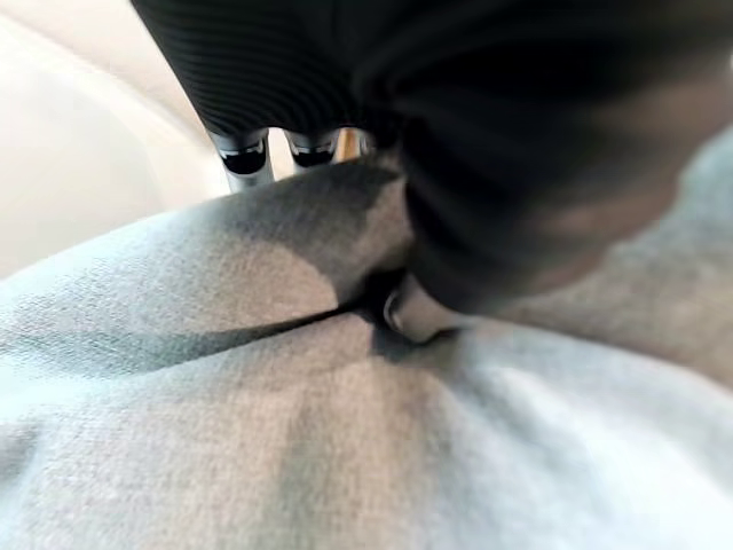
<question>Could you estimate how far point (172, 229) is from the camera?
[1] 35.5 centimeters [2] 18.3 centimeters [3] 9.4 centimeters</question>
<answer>[3]</answer>
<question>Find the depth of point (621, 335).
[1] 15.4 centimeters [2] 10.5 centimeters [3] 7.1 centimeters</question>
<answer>[2]</answer>
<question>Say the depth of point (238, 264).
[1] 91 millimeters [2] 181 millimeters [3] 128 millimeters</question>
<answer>[1]</answer>
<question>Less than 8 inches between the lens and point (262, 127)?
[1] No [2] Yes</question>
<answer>[2]</answer>
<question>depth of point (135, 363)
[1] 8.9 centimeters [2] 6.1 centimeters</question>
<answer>[1]</answer>
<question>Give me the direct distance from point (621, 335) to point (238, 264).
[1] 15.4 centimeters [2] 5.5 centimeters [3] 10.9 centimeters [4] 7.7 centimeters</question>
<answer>[3]</answer>
